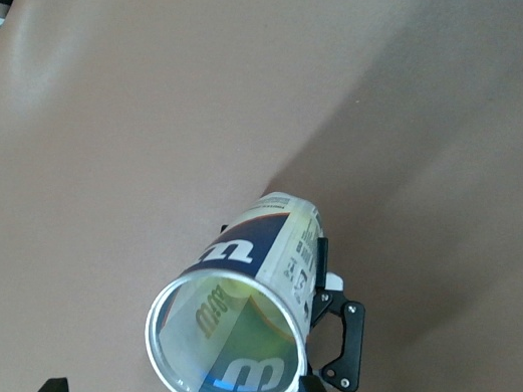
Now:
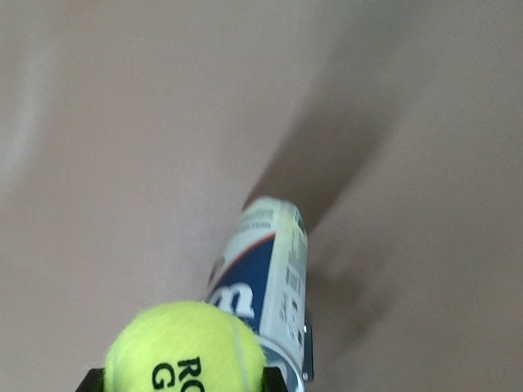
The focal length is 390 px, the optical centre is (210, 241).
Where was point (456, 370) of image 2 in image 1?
out of view
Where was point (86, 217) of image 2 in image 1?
[96, 178]
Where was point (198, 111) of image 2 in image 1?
[251, 84]
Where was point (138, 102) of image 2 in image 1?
[187, 59]
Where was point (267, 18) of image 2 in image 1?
out of view
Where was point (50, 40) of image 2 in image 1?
out of view
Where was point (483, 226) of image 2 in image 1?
out of view
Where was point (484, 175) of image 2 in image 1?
out of view
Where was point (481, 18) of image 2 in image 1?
out of view
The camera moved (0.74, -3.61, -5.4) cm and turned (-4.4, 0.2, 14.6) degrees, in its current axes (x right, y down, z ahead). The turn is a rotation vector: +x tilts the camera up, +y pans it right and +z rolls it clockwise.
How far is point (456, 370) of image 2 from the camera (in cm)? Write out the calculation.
Same point in image 1: out of view, so can't triangulate
Depth by eye ≈ 43.9 cm
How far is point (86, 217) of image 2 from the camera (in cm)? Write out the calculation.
Same point in image 1: (96, 178)
Lens distortion: small
Corrected for the turn = (96, 178) rotated by (4.4, -0.2, -14.6) degrees = (77, 179)
Shift in y = 179 - 217 = -38 px
Pixels from centre = 179 - 241 = -62 px
Depth = (focal length * move down - pixels from centre * move ahead) / shift = (390 * (-3.61) - (-62) * (-5.4)) / (-38) = (-1407.9 - 334.8) / (-38) = -1742.7 / (-38) = 45.9 cm
